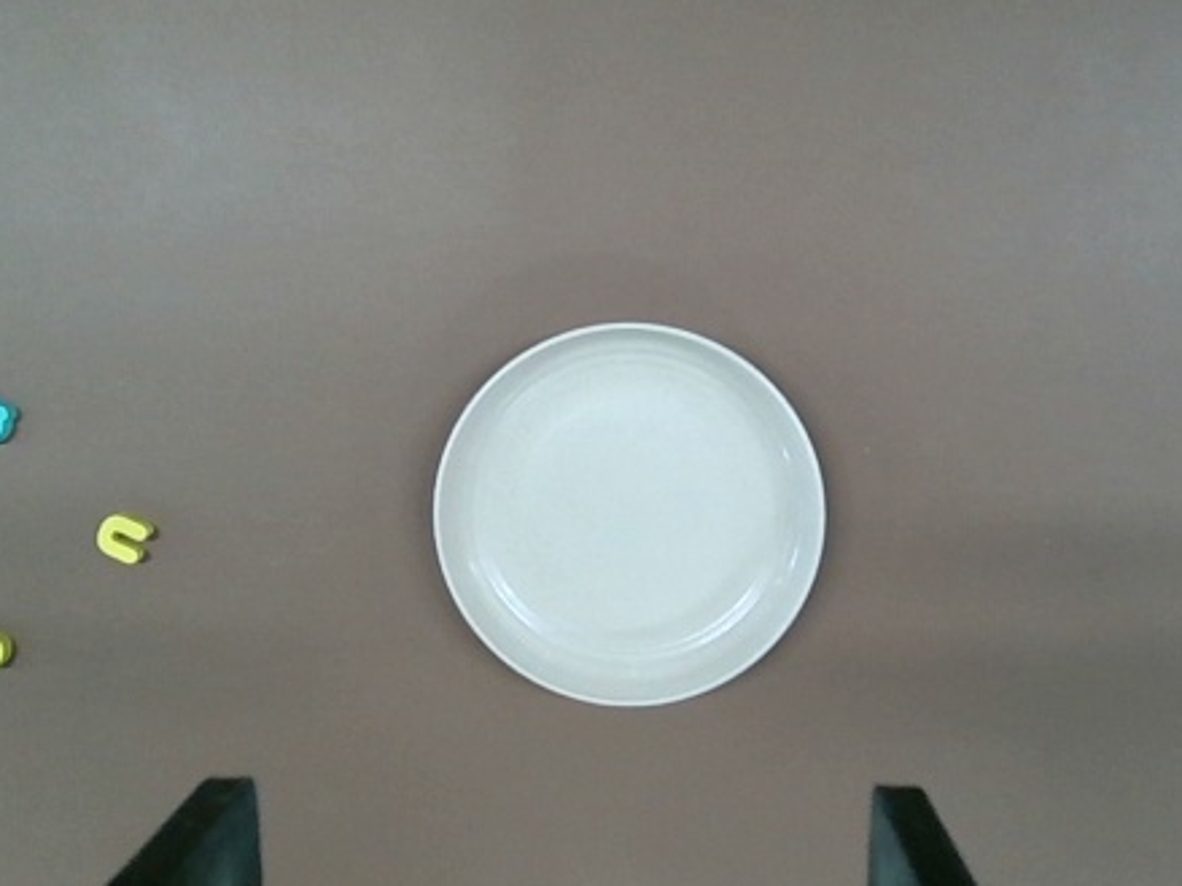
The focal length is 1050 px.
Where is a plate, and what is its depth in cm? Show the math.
Location: (626, 499)
Edges: (434, 514), (822, 514)
Apparent size = 822 - 434 = 388 px
Physical size ≈ 19.8 cm
Depth = focal length * physical size / apparent size = 1050 * 19.8 / 388 = 53.6 cm
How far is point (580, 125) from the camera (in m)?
0.53
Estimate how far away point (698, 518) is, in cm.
54.5
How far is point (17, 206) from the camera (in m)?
0.54
